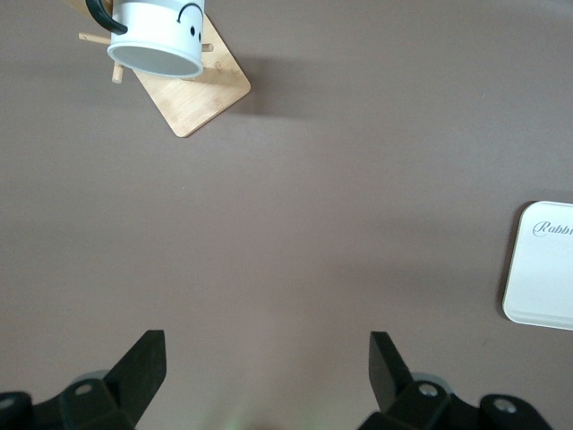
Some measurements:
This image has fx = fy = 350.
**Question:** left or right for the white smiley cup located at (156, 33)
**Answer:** left

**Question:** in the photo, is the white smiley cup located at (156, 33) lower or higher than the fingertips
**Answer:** higher

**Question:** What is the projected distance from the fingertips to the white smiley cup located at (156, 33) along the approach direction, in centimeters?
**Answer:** 18.0 centimeters

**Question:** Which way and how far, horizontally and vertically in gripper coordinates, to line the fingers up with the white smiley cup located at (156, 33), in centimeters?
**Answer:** left 11.6 centimeters, then up 22.2 centimeters

